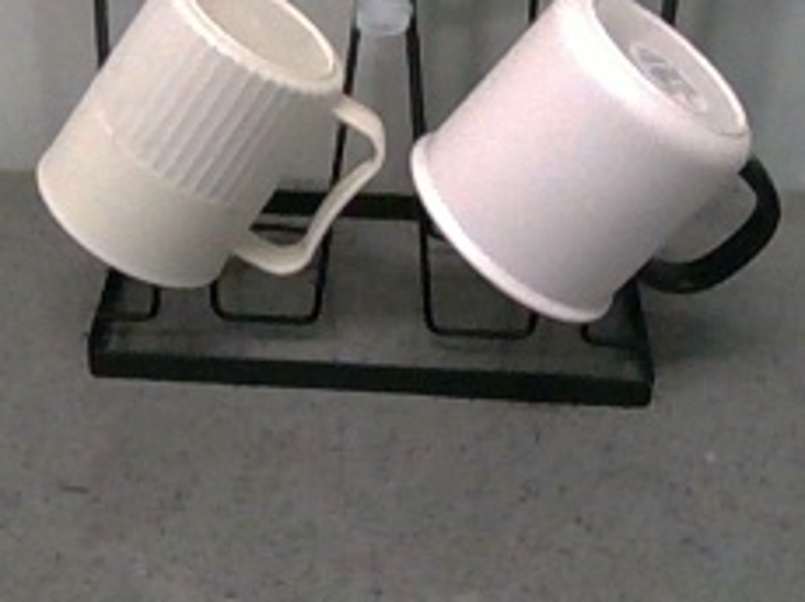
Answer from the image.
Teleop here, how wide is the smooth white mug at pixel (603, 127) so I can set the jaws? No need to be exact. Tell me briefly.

Around 11 centimetres, I'd say.

